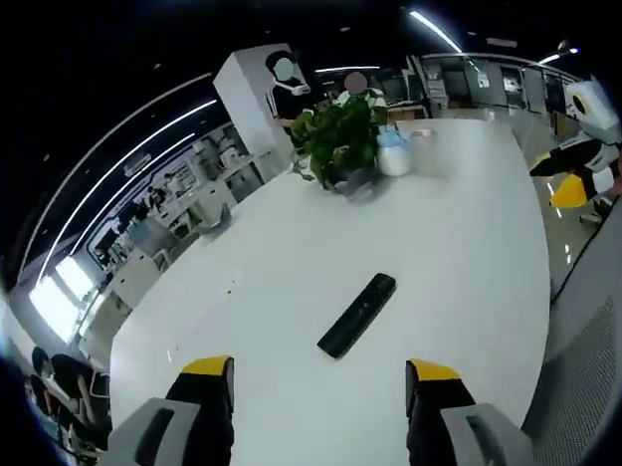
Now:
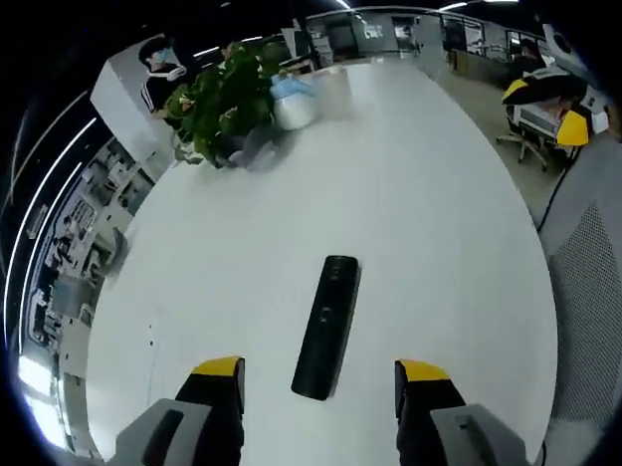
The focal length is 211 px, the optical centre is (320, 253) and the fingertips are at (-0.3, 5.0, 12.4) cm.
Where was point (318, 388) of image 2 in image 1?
[336, 349]
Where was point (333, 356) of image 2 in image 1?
[355, 332]
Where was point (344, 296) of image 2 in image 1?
[379, 300]
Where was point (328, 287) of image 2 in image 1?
[372, 292]
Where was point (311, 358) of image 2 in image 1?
[341, 329]
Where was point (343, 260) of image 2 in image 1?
[387, 278]
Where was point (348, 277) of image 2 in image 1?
[386, 290]
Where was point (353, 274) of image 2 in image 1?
[390, 289]
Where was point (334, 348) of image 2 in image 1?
[358, 327]
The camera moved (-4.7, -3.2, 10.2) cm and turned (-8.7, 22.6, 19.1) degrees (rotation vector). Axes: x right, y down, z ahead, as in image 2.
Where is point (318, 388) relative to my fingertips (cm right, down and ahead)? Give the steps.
Same point in image 1: (336, 349)
Lens distortion: too large to triangulate
Estimated depth ≈ 16.2 cm
Right of the camera ≈ -0.1 cm
Down from the camera ≈ 12.2 cm
From the fingertips = (right, down, depth) - fingertips = (-0.1, 12.2, 16.2) - (-0.3, 5.0, 12.4) = (0.2, 7.2, 3.8) cm
Between the fingers? no
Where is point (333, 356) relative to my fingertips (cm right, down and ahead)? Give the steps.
Same point in image 1: (355, 332)
Lens distortion: small
With the camera's turn undone = (355, 332) rotated by (8.7, -22.6, -19.1) degrees = (290, 296)
Shift in y = 296 - 356 = -60 px
Pixels from centre = 296 - 253 = 43 px
Depth = (focal length · move down - pixels from centre · move ahead) / shift = (211 · (-3.2) - 43 · 10.2) / (-60) = (-675.2 - 438.6) / (-60) = -1113.8 / (-60) = 18.6 cm
Right of the camera ≈ 1.3 cm
Down from the camera ≈ 10.0 cm
From the fingertips = (right, down, depth) - fingertips = (1.3, 10.0, 18.6) - (-0.3, 5.0, 12.4) = (1.6, 5.0, 6.2) cm
Between the fingers? no
